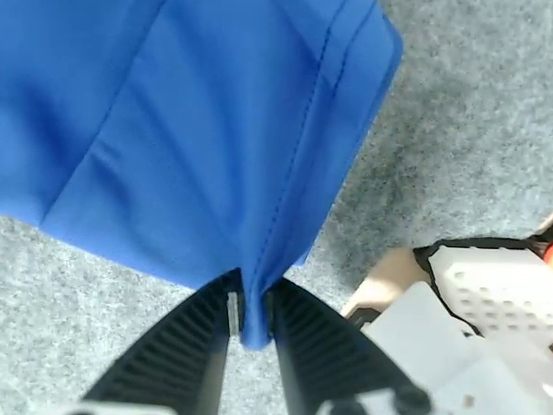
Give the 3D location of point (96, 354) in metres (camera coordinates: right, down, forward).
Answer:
(-0.089, 0.073, 0.205)

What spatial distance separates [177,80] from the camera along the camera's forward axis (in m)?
0.146

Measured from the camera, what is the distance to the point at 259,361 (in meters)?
0.217

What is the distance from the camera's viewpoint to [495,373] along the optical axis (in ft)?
0.400

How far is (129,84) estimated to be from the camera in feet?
0.485

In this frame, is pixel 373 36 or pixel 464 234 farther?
pixel 464 234

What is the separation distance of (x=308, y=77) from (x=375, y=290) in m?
0.113

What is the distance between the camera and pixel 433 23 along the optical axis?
0.153 metres

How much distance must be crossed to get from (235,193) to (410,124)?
0.077m

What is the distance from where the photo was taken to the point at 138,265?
6.73 inches

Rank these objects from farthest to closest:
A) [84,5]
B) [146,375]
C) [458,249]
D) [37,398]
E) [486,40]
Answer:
[37,398] > [458,249] > [486,40] > [84,5] > [146,375]

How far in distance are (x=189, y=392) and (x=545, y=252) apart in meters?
0.188

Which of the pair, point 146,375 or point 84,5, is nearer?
point 146,375

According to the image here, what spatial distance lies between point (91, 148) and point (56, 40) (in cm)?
3.8

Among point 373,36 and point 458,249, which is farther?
point 458,249

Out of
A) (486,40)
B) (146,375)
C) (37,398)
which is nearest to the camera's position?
(146,375)

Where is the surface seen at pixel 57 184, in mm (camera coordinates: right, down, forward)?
(-82, -9, 157)

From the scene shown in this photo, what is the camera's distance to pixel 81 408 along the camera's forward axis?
7.2 cm

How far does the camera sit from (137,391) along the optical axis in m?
0.081

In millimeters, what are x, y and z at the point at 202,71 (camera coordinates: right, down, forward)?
(-26, -47, 143)

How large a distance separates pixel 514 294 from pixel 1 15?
0.757 feet

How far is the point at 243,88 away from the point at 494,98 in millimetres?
103

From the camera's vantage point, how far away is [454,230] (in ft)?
0.633
